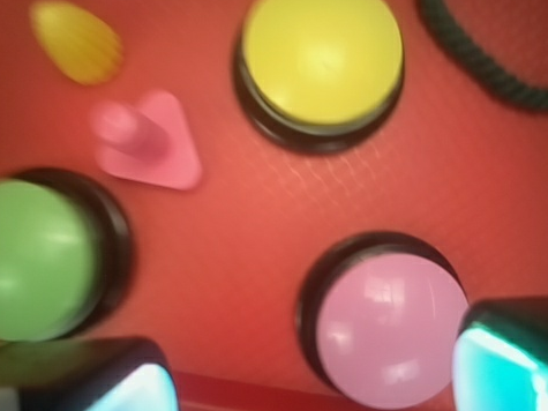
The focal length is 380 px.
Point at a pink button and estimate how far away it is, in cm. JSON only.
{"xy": [392, 311], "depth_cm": 16.7}
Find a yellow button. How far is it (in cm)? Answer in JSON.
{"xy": [321, 47], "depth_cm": 16.2}
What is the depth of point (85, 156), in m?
0.19
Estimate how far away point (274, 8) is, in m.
0.16
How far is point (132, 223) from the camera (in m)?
0.19
